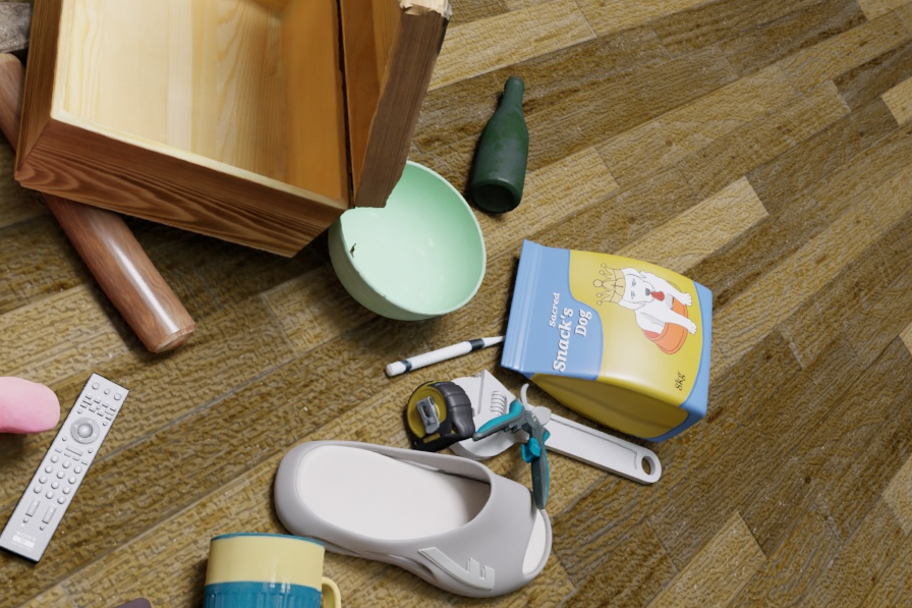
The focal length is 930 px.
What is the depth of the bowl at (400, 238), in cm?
84.4
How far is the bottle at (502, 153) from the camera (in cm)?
99.7
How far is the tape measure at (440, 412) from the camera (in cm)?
81.5
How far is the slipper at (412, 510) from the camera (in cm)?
77.1
